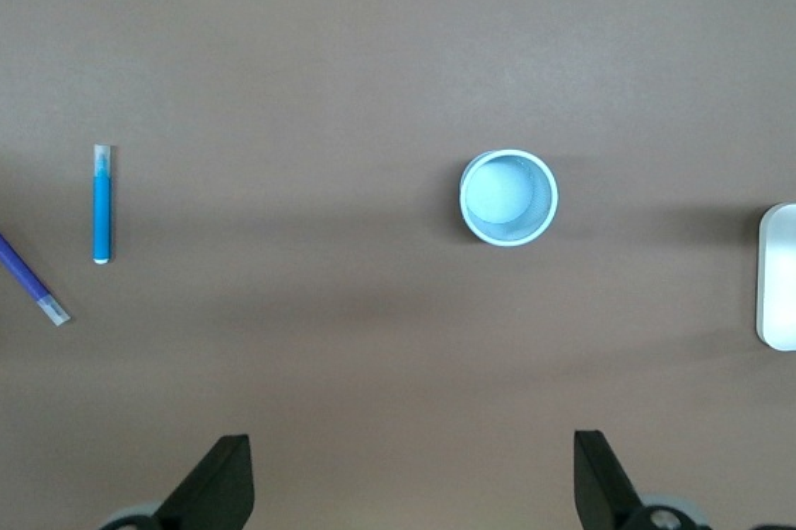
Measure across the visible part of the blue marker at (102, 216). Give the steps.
Real size ≈ 13.0 cm
Opposite edges: (102, 144), (102, 263)
Size in the image = 263 − 144 = 119 px
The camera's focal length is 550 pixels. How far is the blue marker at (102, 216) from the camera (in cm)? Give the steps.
Depth = focal length × real size / size in the image = 550 × 13.0 / 119 = 60.1 cm
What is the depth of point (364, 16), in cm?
56.4
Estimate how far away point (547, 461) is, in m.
0.660
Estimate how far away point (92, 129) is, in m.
0.587
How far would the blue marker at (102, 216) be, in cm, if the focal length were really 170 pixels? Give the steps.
Depth = focal length × real size / size in the image = 170 × 13.0 / 119 = 18.6 cm
